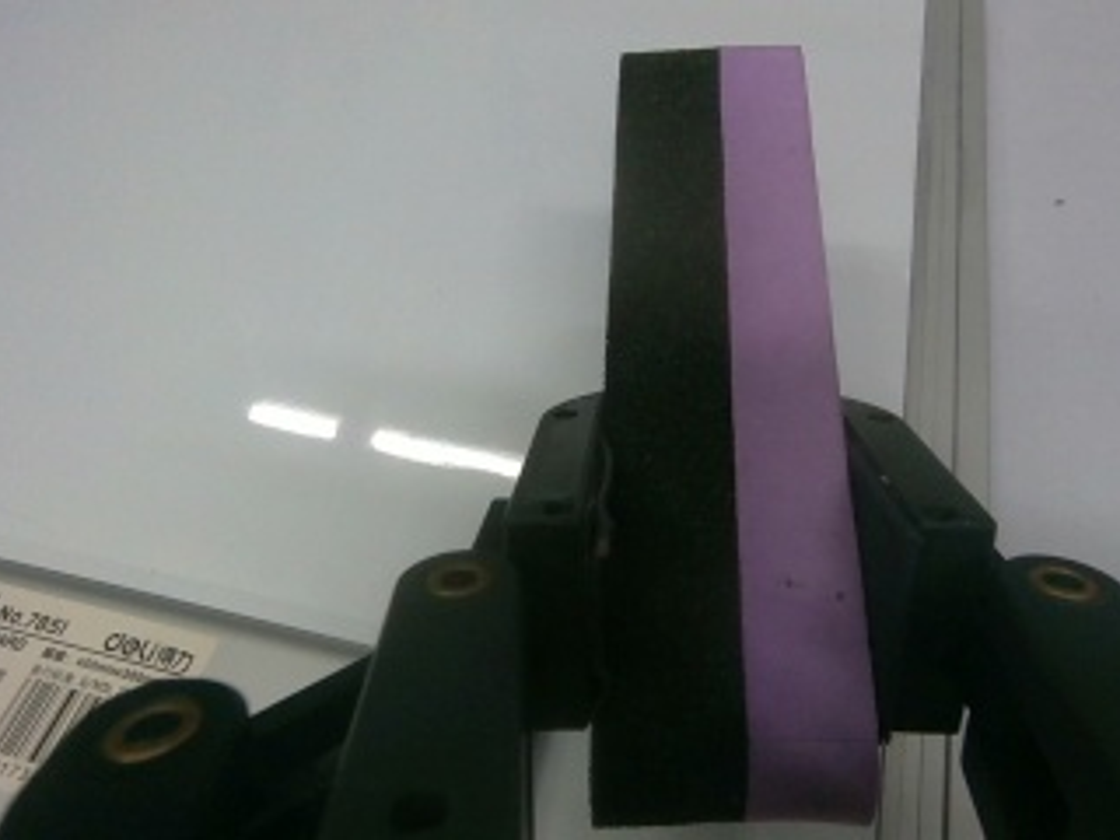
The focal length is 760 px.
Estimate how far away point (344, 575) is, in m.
0.153
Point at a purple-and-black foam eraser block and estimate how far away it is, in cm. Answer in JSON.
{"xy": [736, 715], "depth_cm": 7.7}
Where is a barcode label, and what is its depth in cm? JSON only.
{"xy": [50, 708], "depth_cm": 13.2}
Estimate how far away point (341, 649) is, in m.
0.141
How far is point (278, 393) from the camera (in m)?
0.174
